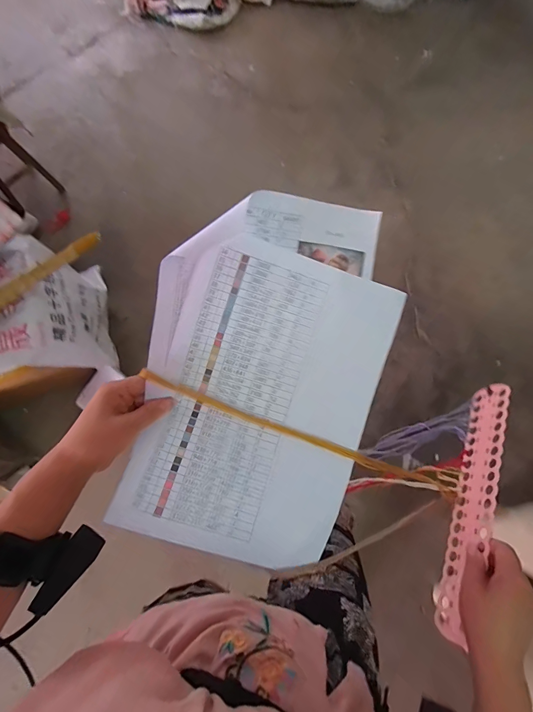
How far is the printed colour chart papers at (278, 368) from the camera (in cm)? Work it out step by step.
Endpoints: (307, 199), (213, 554)
Physical size ≈ 35.9 cm
Size in the image = sqrt((307 - 213)^2 + (554 - 199)^2) = 367 px
Focal length ≈ 350 px
Distance from the camera = focal length * physical size / size in the image = 350 * 35.9 / 367 = 34.2 cm
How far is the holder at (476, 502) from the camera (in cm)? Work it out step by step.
Endpoints: (498, 384), (448, 639)
Physical size ≈ 30.8 cm
Size in the image = sqrt((498 - 448)^2 + (639 - 384)^2) = 260 px
Distance from the camera = focal length * physical size / size in the image = 350 * 30.8 / 260 = 41.5 cm
